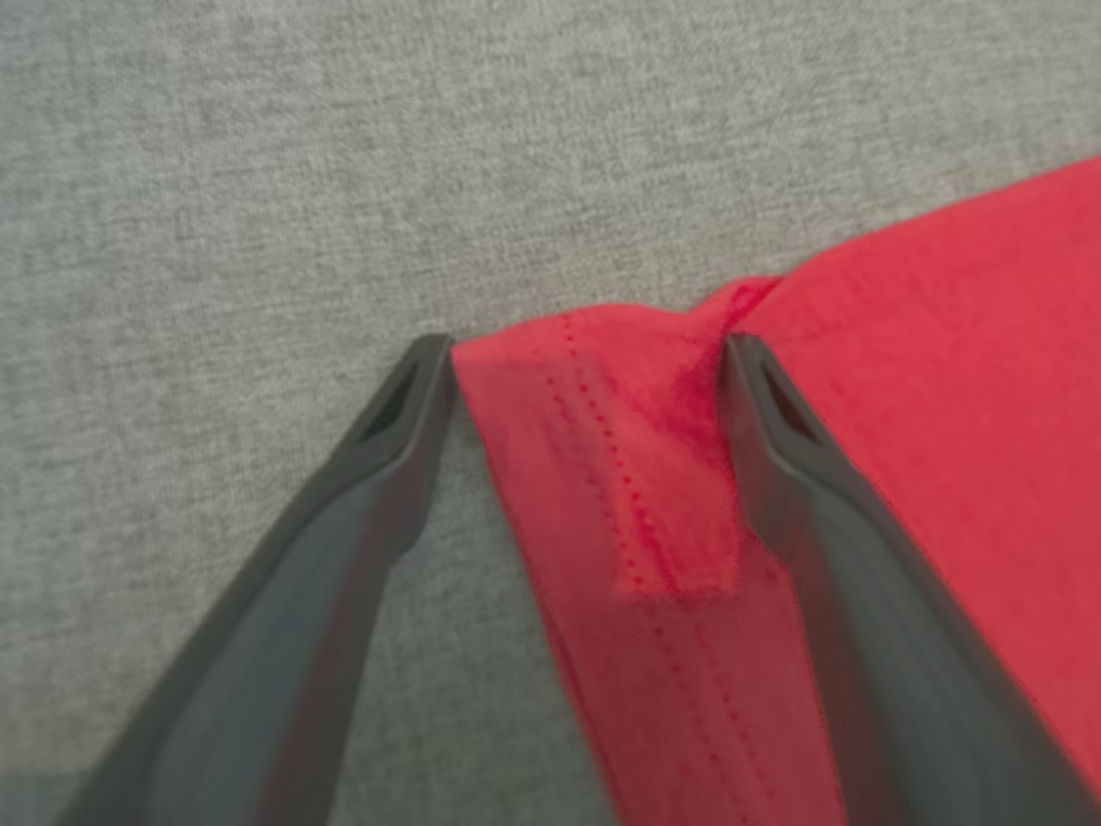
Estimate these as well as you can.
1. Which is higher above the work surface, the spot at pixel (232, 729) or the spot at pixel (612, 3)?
the spot at pixel (232, 729)
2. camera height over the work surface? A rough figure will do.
~92 millimetres
